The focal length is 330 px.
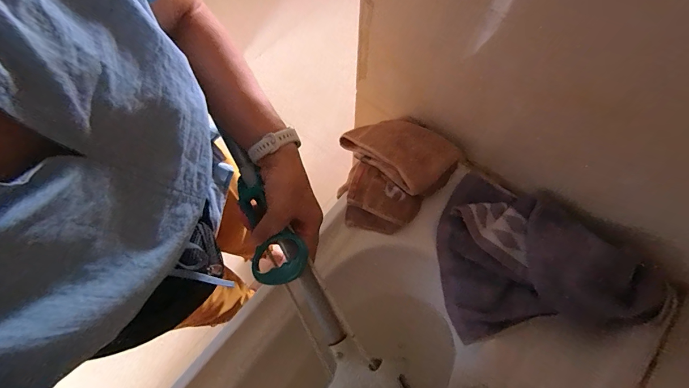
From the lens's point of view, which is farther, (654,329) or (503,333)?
(503,333)

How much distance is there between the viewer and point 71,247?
0.682ft

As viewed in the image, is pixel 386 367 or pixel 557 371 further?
pixel 557 371

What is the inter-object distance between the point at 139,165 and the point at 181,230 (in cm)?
7.9

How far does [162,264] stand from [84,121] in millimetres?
138

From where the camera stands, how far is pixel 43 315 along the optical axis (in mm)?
201

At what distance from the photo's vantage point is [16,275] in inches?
7.08

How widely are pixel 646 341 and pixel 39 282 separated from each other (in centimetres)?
58.9

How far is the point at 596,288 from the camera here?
0.439m

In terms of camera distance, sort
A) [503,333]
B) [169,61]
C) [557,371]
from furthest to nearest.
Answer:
[503,333] → [557,371] → [169,61]

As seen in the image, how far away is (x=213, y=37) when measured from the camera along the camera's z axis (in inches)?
14.04

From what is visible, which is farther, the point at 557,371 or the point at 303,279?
the point at 557,371

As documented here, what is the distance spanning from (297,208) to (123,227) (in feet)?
0.589

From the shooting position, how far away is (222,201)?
50.4 centimetres

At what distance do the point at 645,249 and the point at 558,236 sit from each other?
0.301ft

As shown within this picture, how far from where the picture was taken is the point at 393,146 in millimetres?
554

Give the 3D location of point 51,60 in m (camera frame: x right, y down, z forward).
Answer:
(-0.145, -0.066, 0.166)

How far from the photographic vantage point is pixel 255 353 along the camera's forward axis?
1.630 feet

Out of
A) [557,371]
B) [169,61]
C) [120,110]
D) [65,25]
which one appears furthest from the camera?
[557,371]

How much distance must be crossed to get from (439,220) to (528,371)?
0.243 meters

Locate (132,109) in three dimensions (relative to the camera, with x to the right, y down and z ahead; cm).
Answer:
(-13.9, -5.6, 21.9)

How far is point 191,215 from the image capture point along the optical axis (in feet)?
1.029

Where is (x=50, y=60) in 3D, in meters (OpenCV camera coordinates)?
(-0.145, -0.066, 0.165)
